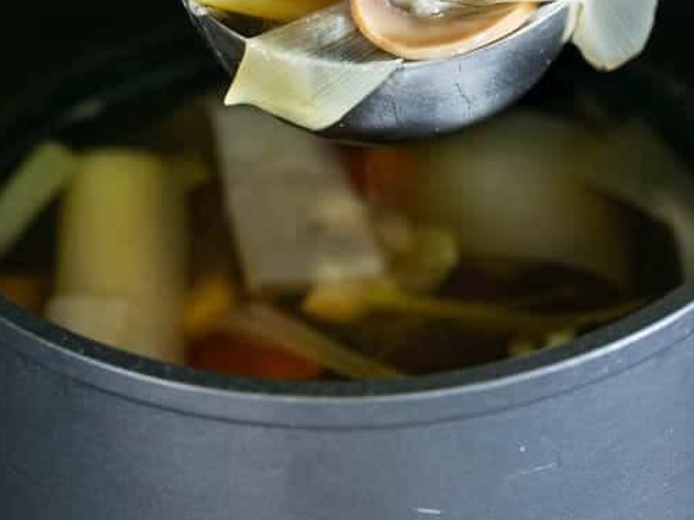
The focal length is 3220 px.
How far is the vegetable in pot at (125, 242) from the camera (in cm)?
69.1
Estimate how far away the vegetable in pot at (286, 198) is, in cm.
70.0
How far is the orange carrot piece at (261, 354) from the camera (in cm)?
66.2
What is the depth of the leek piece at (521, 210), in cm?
70.4
